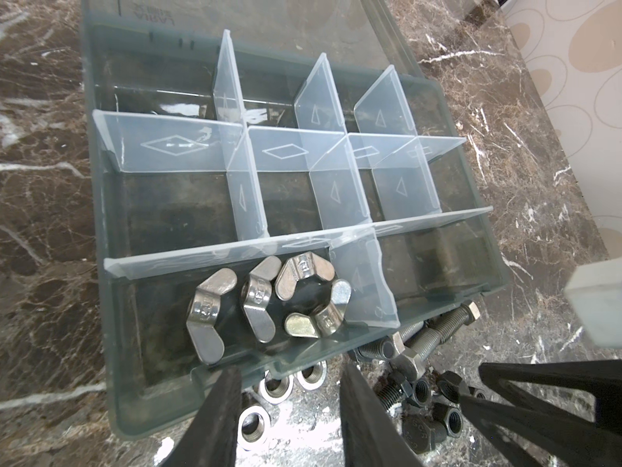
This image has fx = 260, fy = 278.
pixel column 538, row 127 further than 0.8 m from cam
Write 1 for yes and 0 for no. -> 0
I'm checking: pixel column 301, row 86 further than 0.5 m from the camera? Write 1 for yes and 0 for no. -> 0
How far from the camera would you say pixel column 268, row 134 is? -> approximately 0.16 m
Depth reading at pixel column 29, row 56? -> approximately 0.15 m
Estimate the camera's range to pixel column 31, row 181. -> approximately 0.14 m
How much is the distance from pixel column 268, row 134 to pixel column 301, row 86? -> approximately 0.09 m
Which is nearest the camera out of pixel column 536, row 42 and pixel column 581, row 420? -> pixel column 581, row 420
